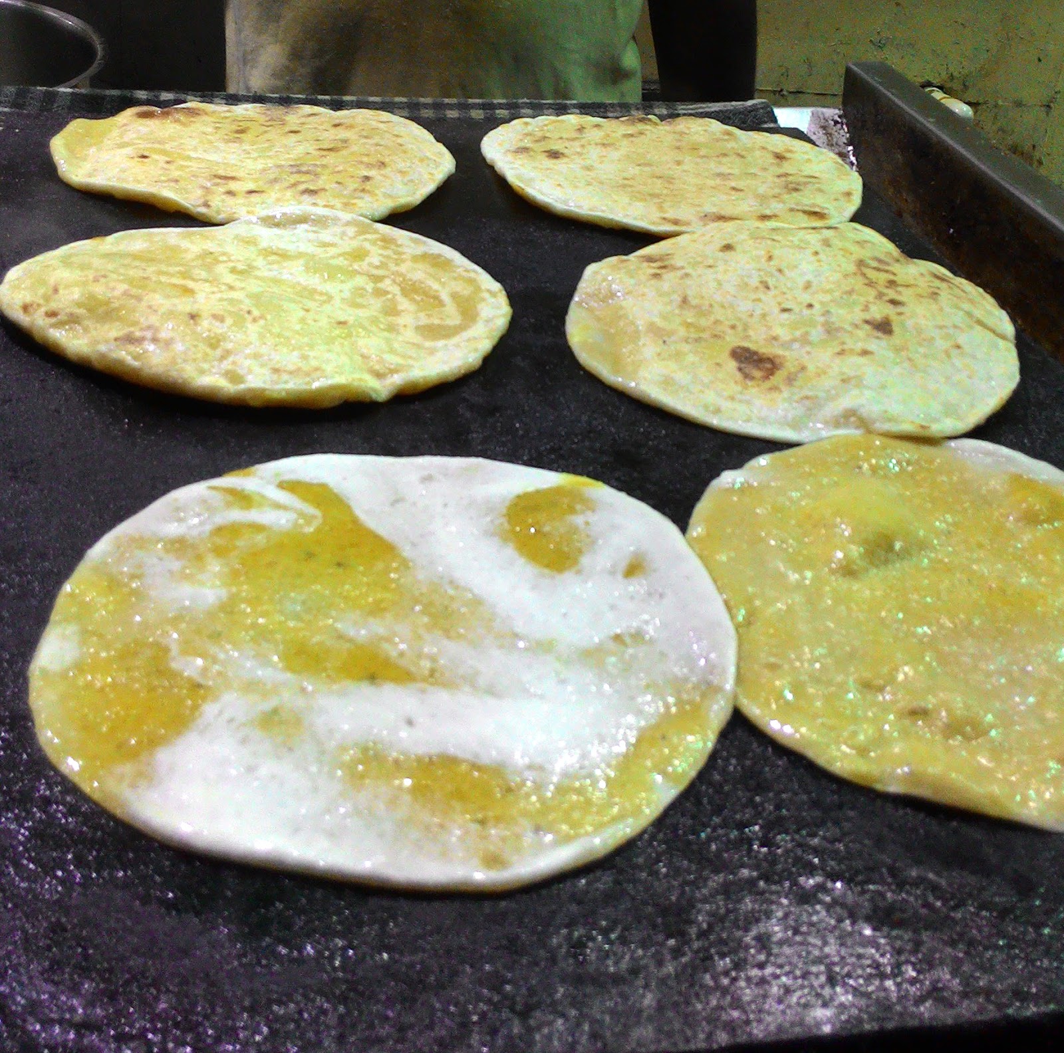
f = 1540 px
Which one is deeper in the image, the toasted flatbread crust at (796, 335) or the flatbread at (386, 667)? Format: JSON
Answer: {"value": "toasted flatbread crust"}
What's the distance to the surface at (18, 236) from the camera position (cm)? A rough figure will do. Format: JSON
Answer: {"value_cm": 74}
Find out if the surface at (274, 867) is farther than 22 cm from the camera
Format: JSON
Answer: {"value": true}
how far away is the surface at (624, 443) from the camera in this shot
In cm, please. A rough figure will do. Format: JSON
Answer: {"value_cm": 64}
From where this photo was taken, how far away is the surface at (887, 431) (cm)? A rough figure will do. Format: JSON
Answer: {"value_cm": 65}
Roughly how far is the surface at (624, 443) from the flatbread at (386, 667) in the actual scene (cm)? A rough figure will do. Format: JSON
Answer: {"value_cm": 17}
